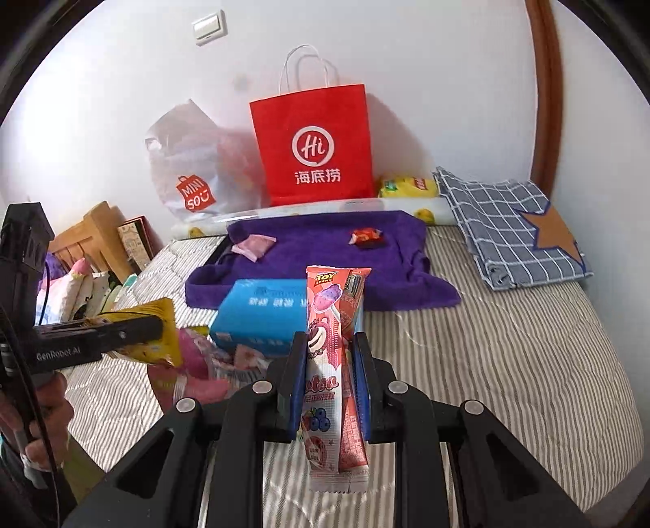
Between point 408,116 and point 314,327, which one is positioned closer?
point 314,327

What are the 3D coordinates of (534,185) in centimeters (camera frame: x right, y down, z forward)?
(46.7, -20.8, 40.4)

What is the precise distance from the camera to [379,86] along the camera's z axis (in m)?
0.419

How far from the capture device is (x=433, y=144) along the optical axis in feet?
1.613

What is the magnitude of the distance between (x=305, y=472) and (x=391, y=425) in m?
0.165

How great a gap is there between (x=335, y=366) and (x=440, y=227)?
1.406 ft

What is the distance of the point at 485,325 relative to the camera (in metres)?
0.261

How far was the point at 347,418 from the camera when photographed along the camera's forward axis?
0.084 metres

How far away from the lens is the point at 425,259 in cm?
31.7

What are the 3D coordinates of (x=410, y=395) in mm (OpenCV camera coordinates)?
(25, 38, 70)

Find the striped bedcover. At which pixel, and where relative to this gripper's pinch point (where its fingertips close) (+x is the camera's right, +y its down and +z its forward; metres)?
[508, 345], offset (0.207, 0.045, 0.102)

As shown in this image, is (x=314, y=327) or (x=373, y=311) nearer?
(x=314, y=327)

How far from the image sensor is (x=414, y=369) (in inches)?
9.25

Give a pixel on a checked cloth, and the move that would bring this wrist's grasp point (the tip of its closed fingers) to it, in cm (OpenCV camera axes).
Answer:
(508, 231), offset (31.3, -11.5, 22.8)

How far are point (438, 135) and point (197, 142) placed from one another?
1.737 feet

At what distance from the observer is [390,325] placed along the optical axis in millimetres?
285

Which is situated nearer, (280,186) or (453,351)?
(453,351)

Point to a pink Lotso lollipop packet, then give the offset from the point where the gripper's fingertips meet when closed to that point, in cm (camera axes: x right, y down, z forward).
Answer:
[331,349], offset (-0.1, -0.6, -2.9)

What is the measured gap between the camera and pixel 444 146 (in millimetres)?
490

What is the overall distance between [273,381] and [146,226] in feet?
3.189
